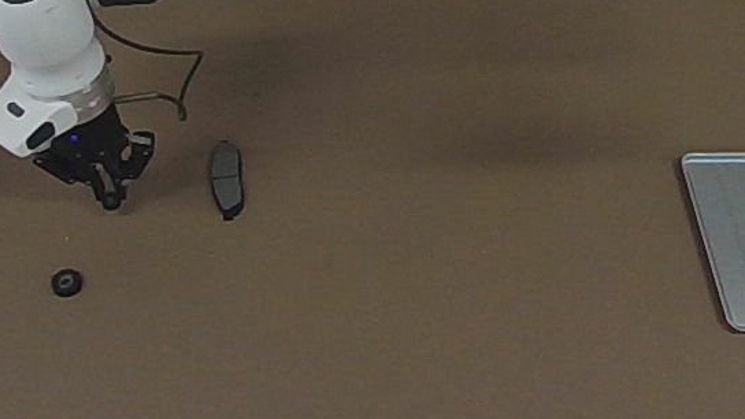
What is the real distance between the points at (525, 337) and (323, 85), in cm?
42.9
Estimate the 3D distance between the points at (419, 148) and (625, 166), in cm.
26.2
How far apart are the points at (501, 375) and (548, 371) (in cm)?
5.1
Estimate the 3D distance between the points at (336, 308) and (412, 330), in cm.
8.9
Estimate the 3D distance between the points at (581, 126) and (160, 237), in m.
0.553
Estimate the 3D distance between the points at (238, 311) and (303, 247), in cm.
10.8
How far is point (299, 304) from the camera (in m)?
0.946
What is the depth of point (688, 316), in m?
0.943
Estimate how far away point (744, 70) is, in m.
1.155
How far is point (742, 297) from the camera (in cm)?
95.3
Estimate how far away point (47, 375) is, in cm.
89.3
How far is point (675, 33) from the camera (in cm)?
119.7
